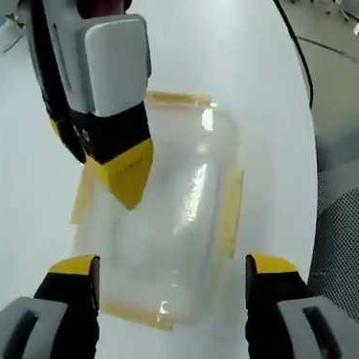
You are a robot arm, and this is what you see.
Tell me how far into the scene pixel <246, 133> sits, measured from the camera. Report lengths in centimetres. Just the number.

22.3

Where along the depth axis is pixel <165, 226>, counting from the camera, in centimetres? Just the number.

20.4

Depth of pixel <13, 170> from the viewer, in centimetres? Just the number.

24.2

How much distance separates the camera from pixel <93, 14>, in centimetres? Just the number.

4.3

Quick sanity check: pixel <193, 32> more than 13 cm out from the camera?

Yes.

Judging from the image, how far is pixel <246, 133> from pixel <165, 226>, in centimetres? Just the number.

13.8

